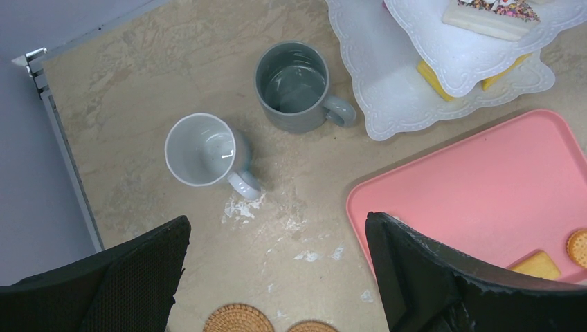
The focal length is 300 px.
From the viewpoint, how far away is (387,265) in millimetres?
124

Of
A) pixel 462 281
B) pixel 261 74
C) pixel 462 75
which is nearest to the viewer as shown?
pixel 462 281

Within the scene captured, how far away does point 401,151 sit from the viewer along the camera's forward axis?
410 millimetres

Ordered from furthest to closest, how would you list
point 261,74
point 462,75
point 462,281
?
point 261,74 > point 462,75 > point 462,281

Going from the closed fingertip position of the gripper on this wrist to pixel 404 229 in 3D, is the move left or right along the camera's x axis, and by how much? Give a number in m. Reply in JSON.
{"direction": "right", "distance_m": 0.048}

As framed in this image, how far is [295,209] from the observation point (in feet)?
1.378

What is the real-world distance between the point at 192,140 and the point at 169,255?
297mm

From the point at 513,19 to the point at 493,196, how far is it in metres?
0.230

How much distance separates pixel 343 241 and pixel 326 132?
154 mm

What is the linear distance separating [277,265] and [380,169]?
19.8 centimetres

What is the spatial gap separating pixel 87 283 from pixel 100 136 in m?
0.465

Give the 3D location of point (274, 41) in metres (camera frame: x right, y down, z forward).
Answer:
(-0.035, -0.188, 0.437)

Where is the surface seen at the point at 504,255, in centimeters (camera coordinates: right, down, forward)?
(27.2, 11.4, 38.8)

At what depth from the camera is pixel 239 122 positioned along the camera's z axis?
0.435 m

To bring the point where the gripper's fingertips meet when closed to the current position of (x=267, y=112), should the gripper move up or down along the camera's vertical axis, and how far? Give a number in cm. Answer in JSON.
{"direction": "up", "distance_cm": 9.4}

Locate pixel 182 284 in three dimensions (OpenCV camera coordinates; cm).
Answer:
(-16.8, 16.8, 43.0)

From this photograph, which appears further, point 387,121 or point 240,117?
point 240,117

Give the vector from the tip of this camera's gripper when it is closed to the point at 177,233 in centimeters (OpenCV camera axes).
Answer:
(-4.5, 0.3, -1.8)

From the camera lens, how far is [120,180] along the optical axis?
44.9cm

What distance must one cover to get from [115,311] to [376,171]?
367 mm

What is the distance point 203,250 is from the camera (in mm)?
430

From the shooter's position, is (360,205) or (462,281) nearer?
(462,281)

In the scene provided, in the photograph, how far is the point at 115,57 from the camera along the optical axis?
18.17 inches

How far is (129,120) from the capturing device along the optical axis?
1.486 ft

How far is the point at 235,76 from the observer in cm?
44.0

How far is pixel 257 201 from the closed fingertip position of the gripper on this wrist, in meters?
0.283

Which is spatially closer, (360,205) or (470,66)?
(470,66)
